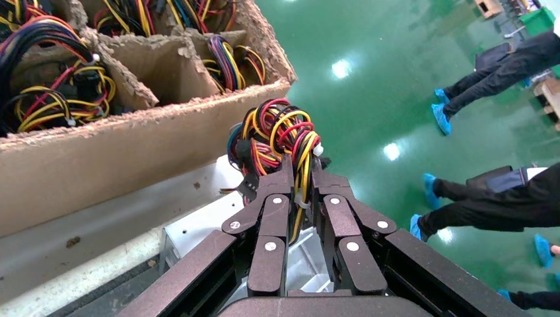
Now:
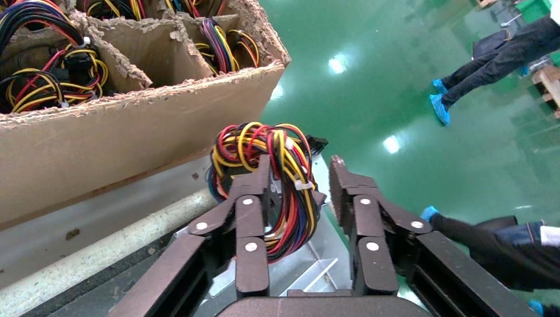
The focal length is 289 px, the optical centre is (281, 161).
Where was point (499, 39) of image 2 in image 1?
[502, 52]
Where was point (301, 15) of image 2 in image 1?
[306, 21]
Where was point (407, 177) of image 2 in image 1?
[407, 186]
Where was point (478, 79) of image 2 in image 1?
[480, 90]
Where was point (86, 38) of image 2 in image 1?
[95, 55]
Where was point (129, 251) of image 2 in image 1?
[130, 266]
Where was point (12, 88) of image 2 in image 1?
[20, 105]
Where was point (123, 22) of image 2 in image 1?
[132, 39]
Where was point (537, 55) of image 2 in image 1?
[539, 68]
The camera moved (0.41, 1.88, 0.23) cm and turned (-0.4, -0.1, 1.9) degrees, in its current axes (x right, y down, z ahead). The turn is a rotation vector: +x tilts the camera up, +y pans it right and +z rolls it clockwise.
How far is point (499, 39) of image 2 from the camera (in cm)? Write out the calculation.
Same point in image 1: (502, 52)
Lens distortion: small
Without the rotation = (502, 52) rotated by (0.4, 0.1, -1.9) degrees = (500, 42)
Disparity in y = 42 - 39 = 3 px, too small to triangulate
Depth: about 231.0 cm
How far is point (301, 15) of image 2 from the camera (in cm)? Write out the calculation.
Same point in image 1: (306, 21)
Lens distortion: small
Without the rotation = (306, 21) rotated by (0.4, 0.1, -1.9) degrees = (302, 18)
Disparity in y = 18 - 15 = 3 px, too small to triangulate
Depth: about 206.7 cm
